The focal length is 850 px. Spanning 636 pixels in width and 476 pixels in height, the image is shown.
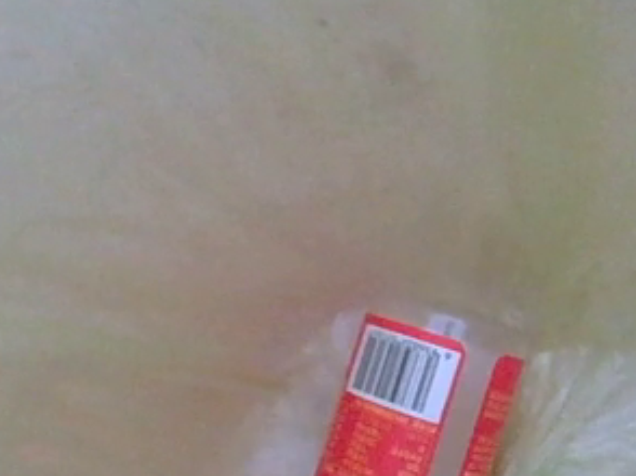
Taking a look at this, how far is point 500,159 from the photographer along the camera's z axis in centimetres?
23.3

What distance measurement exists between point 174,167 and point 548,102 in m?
0.091

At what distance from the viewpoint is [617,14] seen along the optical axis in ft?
0.575

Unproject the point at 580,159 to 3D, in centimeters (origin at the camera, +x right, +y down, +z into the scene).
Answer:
(6.9, -2.0, 22.4)

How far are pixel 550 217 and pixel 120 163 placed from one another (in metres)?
0.126

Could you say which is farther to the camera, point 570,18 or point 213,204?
point 213,204

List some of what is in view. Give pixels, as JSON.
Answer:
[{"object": "red strip", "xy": [468, 464]}]

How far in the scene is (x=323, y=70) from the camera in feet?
0.660

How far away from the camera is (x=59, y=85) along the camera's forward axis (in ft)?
0.544

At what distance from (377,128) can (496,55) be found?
38 millimetres

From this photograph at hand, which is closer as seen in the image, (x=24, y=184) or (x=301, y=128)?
(x=24, y=184)

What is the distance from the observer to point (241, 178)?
0.217 m

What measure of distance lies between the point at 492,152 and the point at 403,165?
24 mm

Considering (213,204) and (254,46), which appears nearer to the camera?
(254,46)

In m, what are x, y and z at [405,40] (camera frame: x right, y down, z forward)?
(0.020, -0.044, 0.196)

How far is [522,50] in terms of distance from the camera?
0.195 m

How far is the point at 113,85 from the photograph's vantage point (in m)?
0.173

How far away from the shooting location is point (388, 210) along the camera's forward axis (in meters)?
0.248
